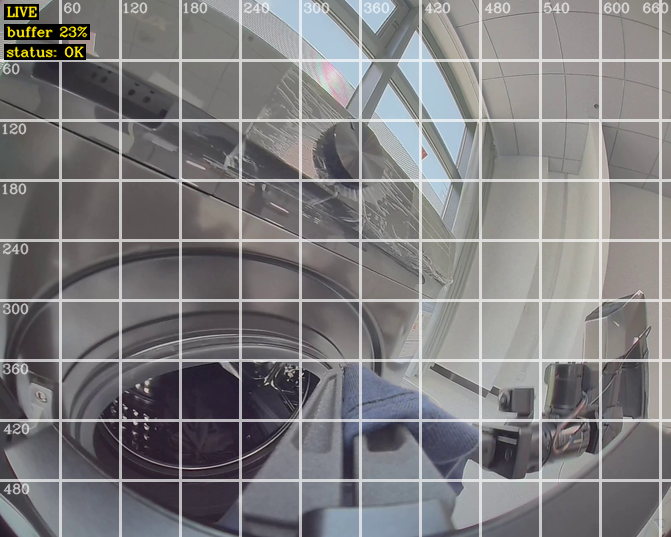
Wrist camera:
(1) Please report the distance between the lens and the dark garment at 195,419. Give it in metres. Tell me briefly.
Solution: I'd estimate 0.29 m.
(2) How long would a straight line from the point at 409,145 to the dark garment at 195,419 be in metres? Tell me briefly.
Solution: They're about 1.79 m apart.
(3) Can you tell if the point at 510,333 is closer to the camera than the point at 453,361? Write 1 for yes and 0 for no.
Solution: 1
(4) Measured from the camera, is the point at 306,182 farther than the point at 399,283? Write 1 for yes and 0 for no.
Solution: 0
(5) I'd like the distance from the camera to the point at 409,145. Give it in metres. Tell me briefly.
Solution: Somewhere near 1.37 m.
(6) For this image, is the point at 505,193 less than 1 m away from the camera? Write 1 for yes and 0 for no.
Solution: 0
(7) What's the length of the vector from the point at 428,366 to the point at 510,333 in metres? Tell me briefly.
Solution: approx 0.94 m
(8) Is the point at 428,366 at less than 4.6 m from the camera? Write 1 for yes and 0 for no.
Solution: 1
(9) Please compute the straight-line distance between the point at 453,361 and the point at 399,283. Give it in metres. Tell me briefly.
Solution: 2.41 m
